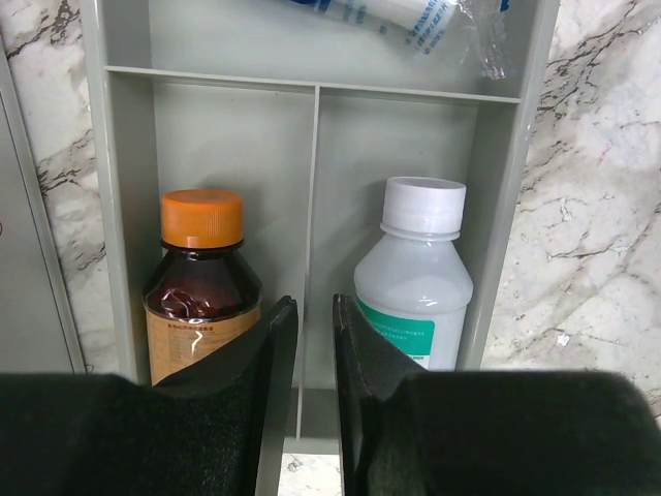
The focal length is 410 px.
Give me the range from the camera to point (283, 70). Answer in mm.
157 millimeters

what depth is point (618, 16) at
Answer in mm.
154 millimeters

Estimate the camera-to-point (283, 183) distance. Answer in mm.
171 millimeters

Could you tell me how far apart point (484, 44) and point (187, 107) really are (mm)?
114 millimeters

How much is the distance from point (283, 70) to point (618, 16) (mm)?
130 millimeters

